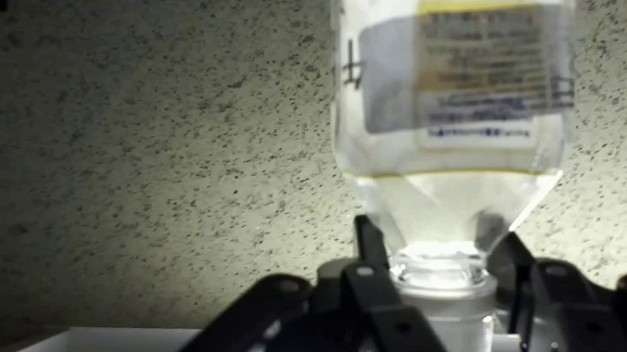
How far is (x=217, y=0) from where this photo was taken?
1.521 ft

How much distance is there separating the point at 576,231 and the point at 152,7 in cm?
41.3

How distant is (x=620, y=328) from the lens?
9.5cm

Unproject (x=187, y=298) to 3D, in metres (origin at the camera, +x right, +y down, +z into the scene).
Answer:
(-0.107, 0.105, 0.445)

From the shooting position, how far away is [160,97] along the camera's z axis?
0.46 metres

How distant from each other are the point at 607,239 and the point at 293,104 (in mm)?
291

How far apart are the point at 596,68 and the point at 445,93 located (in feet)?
1.25

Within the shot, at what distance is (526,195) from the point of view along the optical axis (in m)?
0.14

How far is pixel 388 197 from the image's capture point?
140 millimetres

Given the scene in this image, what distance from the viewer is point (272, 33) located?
0.46m

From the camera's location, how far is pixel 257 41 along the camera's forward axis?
45.9cm

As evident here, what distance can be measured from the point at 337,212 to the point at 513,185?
0.31 metres

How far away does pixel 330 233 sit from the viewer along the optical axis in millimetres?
442

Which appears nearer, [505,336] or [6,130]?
[505,336]

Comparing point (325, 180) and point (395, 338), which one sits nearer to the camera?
point (395, 338)

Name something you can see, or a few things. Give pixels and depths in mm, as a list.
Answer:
- wall (166,156): 455 mm

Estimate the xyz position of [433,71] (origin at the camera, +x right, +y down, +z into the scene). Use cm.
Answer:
(3.0, -2.6, 13.1)

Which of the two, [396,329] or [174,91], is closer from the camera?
[396,329]
